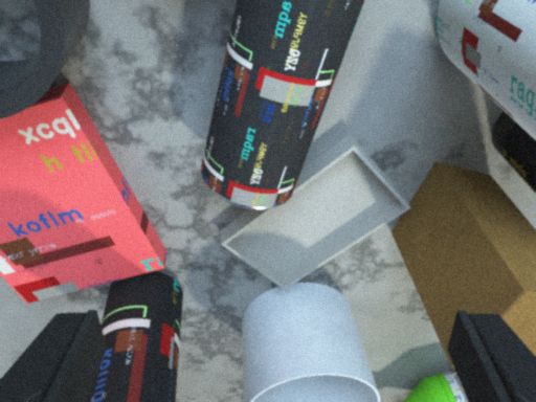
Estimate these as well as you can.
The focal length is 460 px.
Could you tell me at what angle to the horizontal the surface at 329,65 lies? Approx. 38°
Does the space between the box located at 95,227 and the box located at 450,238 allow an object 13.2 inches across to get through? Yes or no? No
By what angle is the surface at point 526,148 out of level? Approx. 90°
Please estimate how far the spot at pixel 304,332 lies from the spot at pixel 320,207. Approx. 3.4 inches
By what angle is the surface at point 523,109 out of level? Approx. 90°
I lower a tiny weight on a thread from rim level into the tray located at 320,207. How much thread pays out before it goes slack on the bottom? Approx. 0.4 inches
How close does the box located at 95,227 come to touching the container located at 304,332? Approx. 3.3 inches
